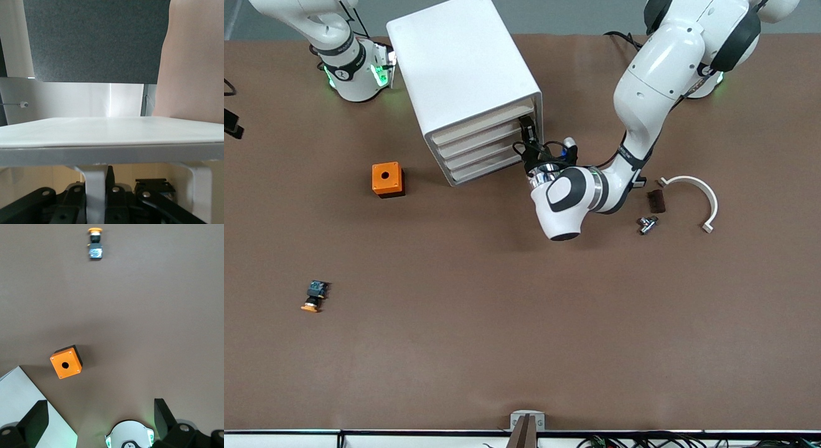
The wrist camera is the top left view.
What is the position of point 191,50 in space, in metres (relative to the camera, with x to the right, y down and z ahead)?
(0.148, -0.114, 0.335)

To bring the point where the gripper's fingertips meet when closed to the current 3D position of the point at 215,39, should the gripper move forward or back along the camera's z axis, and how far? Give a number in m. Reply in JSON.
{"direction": "forward", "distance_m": 0.095}

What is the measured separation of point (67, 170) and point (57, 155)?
0.123 meters

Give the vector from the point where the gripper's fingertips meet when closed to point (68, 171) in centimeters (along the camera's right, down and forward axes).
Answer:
(-4.3, 0.7, 5.4)

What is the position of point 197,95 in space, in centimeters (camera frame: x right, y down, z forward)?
(14.6, -2.8, 30.8)

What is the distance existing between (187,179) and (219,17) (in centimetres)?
24.0

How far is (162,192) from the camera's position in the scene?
16.3 cm

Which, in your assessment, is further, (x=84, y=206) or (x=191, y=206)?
(x=191, y=206)

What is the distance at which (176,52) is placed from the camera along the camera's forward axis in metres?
0.411

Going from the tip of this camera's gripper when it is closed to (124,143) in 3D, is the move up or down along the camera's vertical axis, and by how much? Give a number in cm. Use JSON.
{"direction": "up", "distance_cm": 4.5}

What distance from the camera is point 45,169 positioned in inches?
7.23

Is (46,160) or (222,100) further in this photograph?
(222,100)

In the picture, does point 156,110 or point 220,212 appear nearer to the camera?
point 220,212

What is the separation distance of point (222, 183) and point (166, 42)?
409 mm

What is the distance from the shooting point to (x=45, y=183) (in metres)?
0.178

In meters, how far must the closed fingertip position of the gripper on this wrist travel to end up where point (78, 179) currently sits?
0.073

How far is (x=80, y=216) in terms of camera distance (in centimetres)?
8.8

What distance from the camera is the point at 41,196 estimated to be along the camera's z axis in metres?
0.108

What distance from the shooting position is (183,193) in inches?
5.26

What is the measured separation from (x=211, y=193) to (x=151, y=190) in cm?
3.9

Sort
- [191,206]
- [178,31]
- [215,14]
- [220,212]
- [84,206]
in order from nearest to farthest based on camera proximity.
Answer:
[84,206], [191,206], [220,212], [215,14], [178,31]

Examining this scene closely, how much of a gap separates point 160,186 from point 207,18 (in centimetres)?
26.5

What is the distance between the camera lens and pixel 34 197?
0.107 m

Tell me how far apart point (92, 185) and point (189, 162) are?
0.064 metres

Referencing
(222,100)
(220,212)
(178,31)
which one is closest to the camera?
(220,212)

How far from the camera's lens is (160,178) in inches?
7.15

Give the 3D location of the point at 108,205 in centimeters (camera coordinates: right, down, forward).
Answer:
(-0.2, 5.0, 9.6)
